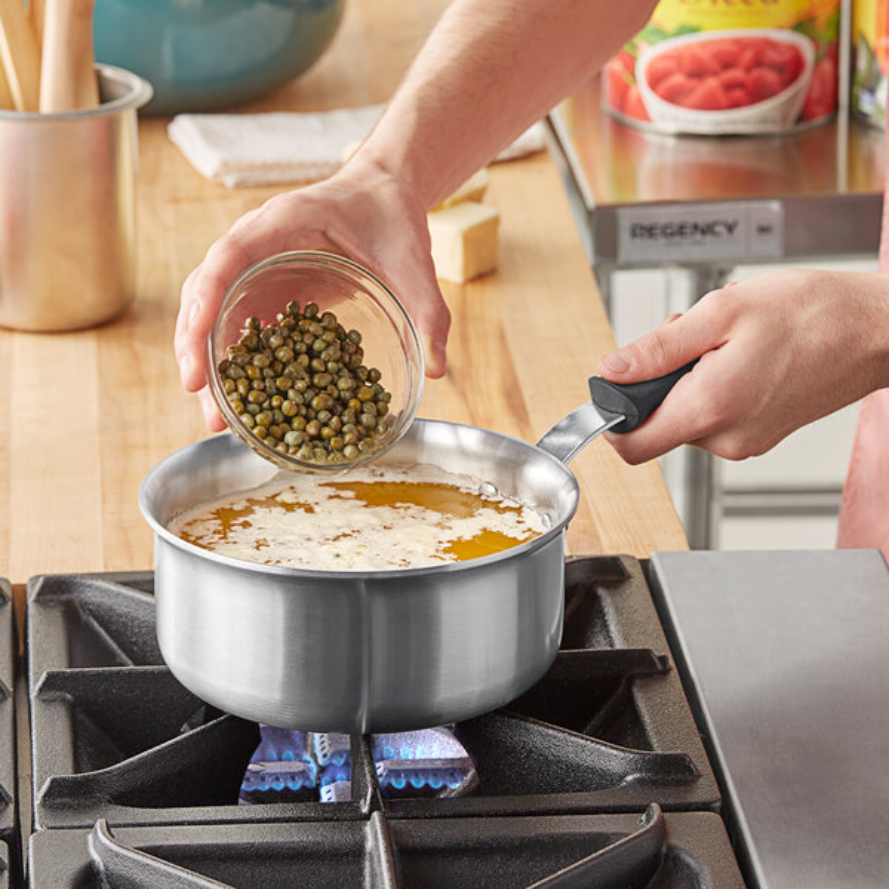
Query: With the gripper opened to 6 inches, will the small glass bowl at (350, 310) fit between the fingers?
Result: yes
Query: With the gripper opened to 1 inch, will the pile of capers fit between the fingers?
Result: no
Query: Which is further off, the stainless steel saucepan at (375, 611) or the white kitchen towel at (286, 144)?
Result: white kitchen towel
